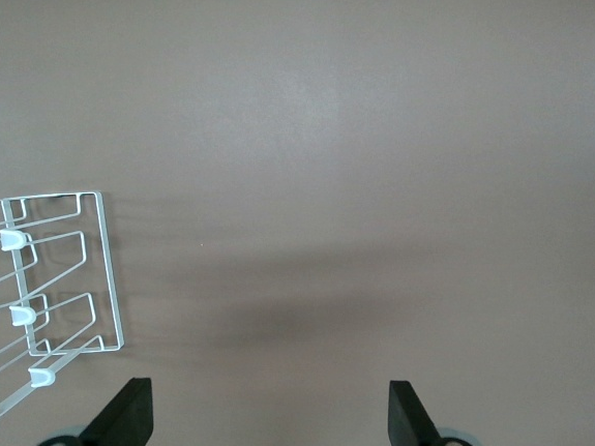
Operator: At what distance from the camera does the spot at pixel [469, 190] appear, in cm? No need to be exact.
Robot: 54 cm
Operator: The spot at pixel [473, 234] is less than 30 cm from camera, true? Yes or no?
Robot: no
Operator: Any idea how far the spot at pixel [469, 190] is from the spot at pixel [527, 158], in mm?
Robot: 87 mm
